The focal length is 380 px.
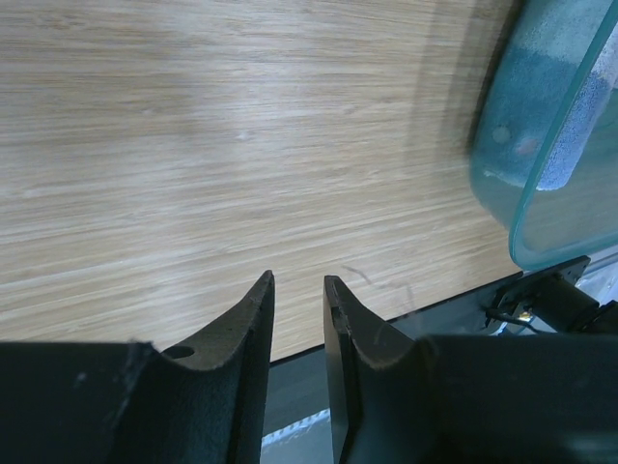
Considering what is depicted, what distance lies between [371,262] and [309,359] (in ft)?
0.364

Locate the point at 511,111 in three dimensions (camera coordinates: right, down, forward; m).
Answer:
(0.135, -0.082, 0.252)

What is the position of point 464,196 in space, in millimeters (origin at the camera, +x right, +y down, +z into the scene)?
(137, -33, 333)

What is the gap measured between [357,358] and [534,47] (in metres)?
0.251

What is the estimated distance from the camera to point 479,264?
0.417 meters

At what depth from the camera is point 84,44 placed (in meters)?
0.149

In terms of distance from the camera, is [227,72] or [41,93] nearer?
[41,93]

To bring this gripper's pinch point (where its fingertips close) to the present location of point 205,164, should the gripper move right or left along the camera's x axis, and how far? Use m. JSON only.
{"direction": "left", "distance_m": 0.052}

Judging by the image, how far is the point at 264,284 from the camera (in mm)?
125

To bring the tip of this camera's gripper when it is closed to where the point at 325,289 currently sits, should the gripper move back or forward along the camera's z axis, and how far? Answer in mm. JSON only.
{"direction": "back", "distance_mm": 28}

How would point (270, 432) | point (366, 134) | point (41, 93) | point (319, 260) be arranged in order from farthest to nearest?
1. point (270, 432)
2. point (319, 260)
3. point (366, 134)
4. point (41, 93)

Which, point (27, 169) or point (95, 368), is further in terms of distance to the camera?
point (27, 169)

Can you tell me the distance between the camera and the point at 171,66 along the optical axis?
0.168 metres

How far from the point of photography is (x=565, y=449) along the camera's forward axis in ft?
0.096

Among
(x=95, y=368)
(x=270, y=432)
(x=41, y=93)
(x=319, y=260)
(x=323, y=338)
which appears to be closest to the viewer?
(x=95, y=368)

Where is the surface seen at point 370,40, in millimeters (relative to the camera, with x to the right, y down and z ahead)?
(33, -107, 207)

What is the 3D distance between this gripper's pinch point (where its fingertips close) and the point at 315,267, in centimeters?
13.9

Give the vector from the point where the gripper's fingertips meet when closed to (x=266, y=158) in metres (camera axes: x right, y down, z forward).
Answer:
(-0.021, -0.062, 0.068)

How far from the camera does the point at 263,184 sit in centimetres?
22.5

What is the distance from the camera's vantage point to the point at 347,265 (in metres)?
0.306

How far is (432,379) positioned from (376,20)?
212 mm

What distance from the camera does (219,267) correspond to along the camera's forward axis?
0.244 meters

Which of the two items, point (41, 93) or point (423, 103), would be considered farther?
point (423, 103)

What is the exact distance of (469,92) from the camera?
0.265 metres

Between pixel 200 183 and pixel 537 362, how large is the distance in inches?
7.62

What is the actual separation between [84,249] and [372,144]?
0.179 meters

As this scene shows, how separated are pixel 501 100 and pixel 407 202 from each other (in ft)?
0.313
